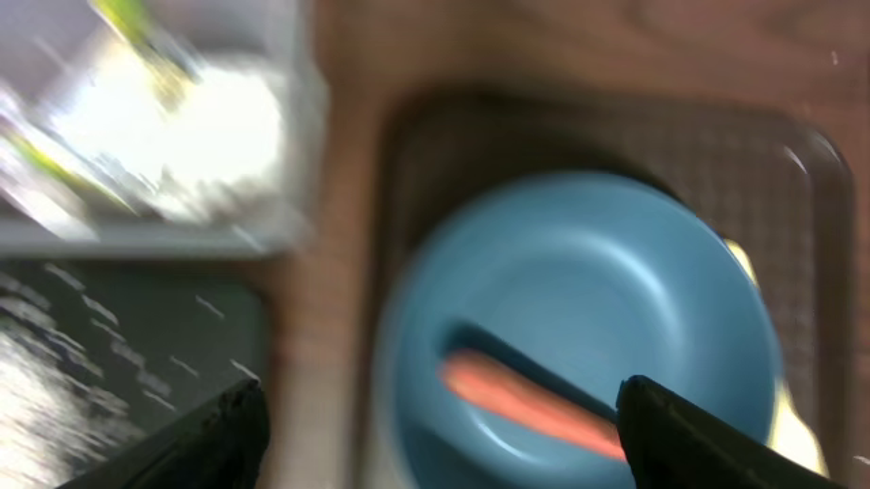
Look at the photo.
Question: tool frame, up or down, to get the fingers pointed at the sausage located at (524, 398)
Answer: For pointing at the sausage located at (524, 398), the required vertical shift in the gripper's own frame is down.

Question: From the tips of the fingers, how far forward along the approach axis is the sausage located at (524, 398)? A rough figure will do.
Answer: The sausage located at (524, 398) is 11 cm ahead.

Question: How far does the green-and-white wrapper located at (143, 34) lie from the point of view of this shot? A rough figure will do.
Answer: The depth is 20 cm.

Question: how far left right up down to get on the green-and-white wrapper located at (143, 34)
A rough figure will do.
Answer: 13 cm to the left and 7 cm up, roughly.

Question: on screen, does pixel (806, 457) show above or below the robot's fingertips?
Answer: In the 2D image, pixel (806, 457) is below the robot's fingertips.

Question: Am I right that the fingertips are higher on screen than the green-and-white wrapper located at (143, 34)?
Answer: No.

